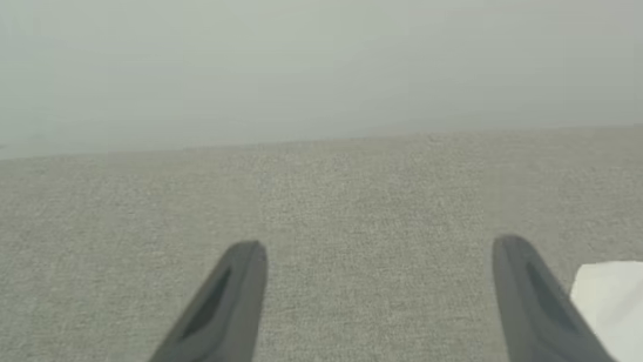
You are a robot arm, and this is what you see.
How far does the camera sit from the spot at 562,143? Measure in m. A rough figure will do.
0.40 metres, roughly.
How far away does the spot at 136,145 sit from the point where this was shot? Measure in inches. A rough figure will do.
It's 25 inches away.
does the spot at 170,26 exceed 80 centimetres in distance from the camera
No.
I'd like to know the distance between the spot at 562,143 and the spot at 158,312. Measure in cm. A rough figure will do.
Around 29 centimetres.
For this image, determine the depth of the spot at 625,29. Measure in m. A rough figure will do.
The camera is 0.56 metres from the spot at 625,29.
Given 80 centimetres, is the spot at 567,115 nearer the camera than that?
Yes.
